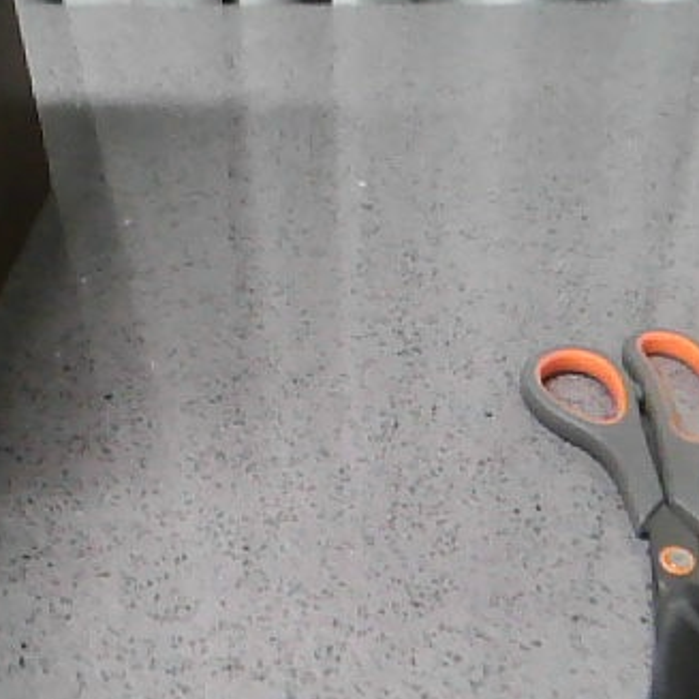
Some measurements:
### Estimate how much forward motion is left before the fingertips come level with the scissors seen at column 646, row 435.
0.244 m

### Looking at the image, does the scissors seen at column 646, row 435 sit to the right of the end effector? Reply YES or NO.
YES

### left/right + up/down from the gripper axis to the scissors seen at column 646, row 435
0.119 m right, 0.084 m down

